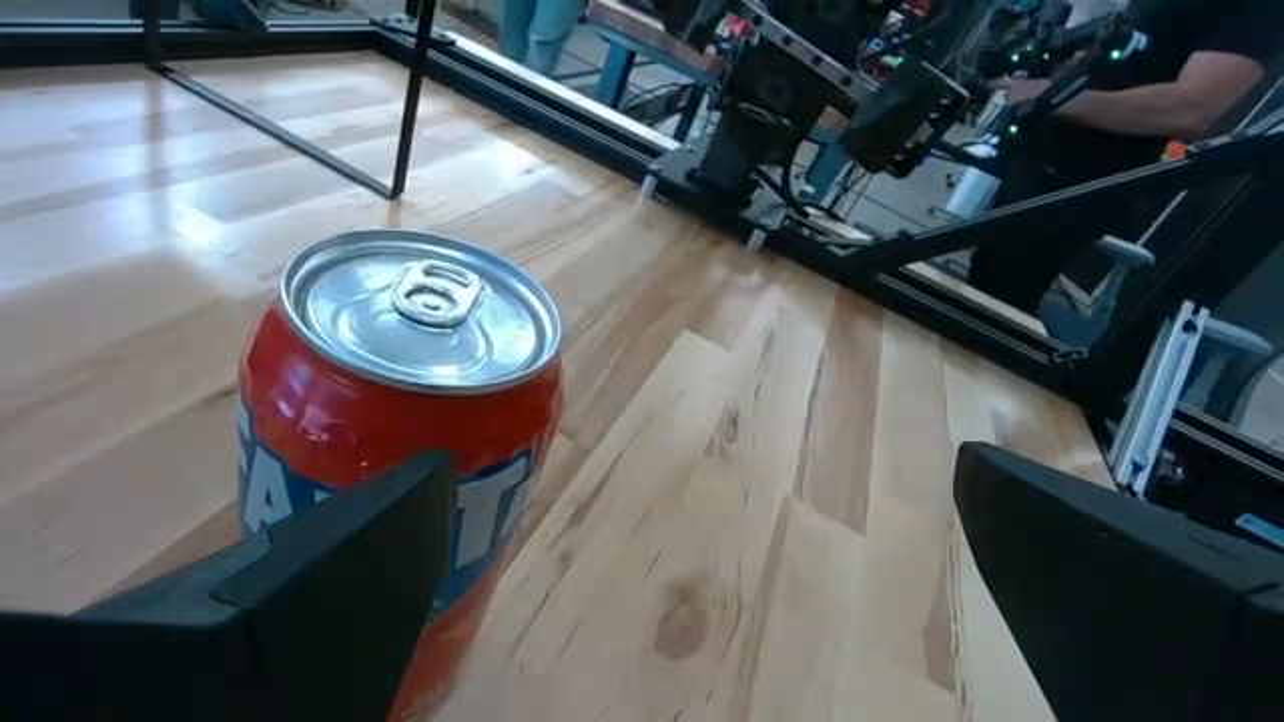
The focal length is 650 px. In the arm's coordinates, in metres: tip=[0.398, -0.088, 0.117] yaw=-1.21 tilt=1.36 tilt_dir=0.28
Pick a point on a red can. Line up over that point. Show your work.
Red can: at (398, 364)
Spot straight below the gripper: below the image
Gap right in the image ≈ -0.056 m
Gap up in the image ≈ 0.016 m
Image right, in the arm's axes = (cos(yaw), sin(yaw)) = (cos(-1.21), sin(-1.21)) = (0.353, -0.936)
Image up, in the arm's axes = (-sin(yaw), cos(yaw)) = (0.936, 0.353)
Move = gap right × image right + gap up × image up = -0.056 × (0.353, -0.936) + 0.016 × (0.936, 0.353) = (-0.005, 0.058) m
New position = tip + move = (0.398, -0.088) + (-0.005, 0.058) = (0.393, -0.030) m
Distance to move = √((-0.005)² + 0.058²) = 0.058 m
Lined up to begin with (within 0.02 m)? 0.058 ≥ 0.02, so no
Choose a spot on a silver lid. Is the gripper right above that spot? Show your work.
Silver lid: at (412, 307)
Spot straight below the gripper: below the image
Gap right in the image ≈ -0.059 m
Gap up in the image ≈ 0.032 m
Image right, in the arm's axes = (cos(yaw), sin(yaw)) = (cos(-1.21), sin(-1.21)) = (0.353, -0.936)
Image up, in the arm's axes = (-sin(yaw), cos(yaw)) = (0.936, 0.353)
Move = gap right × image right + gap up × image up = -0.059 × (0.353, -0.936) + 0.032 × (0.936, 0.353) = (0.009, 0.067) m
New position = tip + move = (0.398, -0.088) + (0.009, 0.067) = (0.407, -0.021) m
Distance to move = √(0.009² + 0.067²) = 0.068 m
Lined up (within 0.02 m)? 0.068 ≥ 0.02, so no
